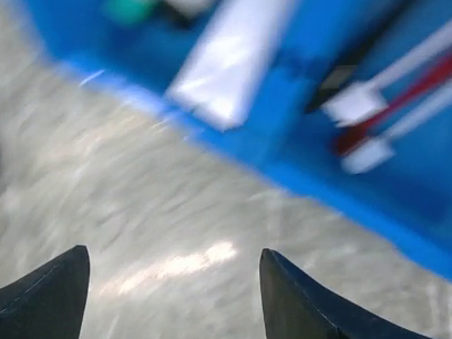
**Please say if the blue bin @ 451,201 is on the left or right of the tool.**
Right, judging by the image.

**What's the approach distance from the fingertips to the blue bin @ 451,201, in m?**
About 0.112 m, forward only.

